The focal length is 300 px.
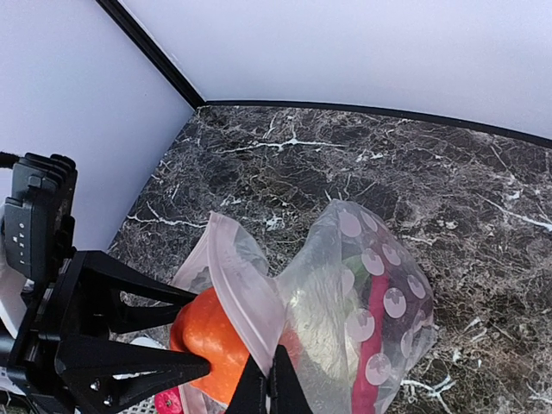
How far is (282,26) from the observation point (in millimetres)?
434

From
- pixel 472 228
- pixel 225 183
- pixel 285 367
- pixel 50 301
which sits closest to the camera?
pixel 285 367

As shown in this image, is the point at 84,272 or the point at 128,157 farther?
the point at 128,157

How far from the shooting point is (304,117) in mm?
548

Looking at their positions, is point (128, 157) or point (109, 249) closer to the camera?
point (109, 249)

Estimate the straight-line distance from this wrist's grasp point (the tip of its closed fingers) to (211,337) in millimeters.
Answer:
54

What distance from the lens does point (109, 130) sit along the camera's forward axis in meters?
0.633

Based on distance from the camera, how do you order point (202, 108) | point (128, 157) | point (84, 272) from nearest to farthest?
point (84, 272), point (128, 157), point (202, 108)

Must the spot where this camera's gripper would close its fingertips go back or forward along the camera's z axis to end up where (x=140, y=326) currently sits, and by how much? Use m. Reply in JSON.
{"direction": "forward", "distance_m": 0.087}

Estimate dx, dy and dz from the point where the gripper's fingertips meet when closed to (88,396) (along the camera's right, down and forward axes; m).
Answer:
(-0.093, 0.046, 0.018)

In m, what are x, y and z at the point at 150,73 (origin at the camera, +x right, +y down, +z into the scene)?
(-0.306, -0.348, 0.675)

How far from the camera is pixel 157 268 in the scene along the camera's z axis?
20.95 inches

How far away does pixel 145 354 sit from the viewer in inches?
4.94

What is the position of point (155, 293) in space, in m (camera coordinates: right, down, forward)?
(-0.068, 0.052, 0.166)

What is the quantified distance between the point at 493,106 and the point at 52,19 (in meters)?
0.863

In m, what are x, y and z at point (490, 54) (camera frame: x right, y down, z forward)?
(0.297, -0.204, 0.280)

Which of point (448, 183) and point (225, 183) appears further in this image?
point (225, 183)

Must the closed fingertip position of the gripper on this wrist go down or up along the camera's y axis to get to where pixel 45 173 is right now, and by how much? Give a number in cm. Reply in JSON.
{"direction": "up", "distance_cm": 6.5}

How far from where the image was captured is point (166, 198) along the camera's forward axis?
62.3 centimetres

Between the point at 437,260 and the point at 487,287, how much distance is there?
7.5 centimetres

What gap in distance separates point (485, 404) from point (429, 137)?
377mm

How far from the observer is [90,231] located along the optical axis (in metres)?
0.646

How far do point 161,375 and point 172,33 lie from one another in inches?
26.53

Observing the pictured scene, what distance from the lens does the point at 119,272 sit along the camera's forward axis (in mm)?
161

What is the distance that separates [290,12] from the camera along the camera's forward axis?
40.1 cm

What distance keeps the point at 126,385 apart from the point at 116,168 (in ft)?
2.112

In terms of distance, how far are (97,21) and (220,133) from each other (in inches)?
16.50
